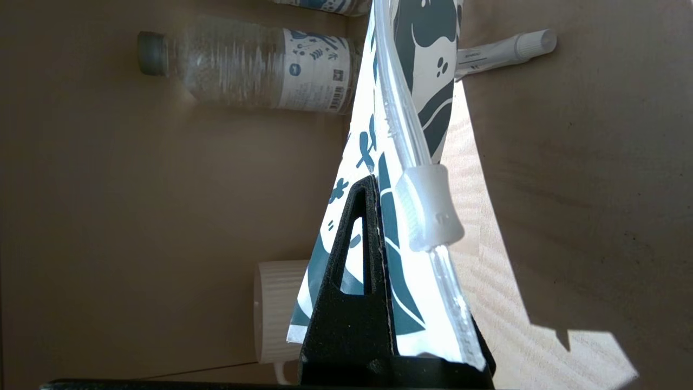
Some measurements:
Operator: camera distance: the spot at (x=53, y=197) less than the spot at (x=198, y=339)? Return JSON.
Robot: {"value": true}
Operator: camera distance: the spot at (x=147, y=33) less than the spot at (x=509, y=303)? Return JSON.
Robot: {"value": false}
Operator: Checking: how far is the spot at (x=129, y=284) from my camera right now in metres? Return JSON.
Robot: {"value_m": 0.344}
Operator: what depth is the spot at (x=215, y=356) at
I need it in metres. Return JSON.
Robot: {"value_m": 0.375}
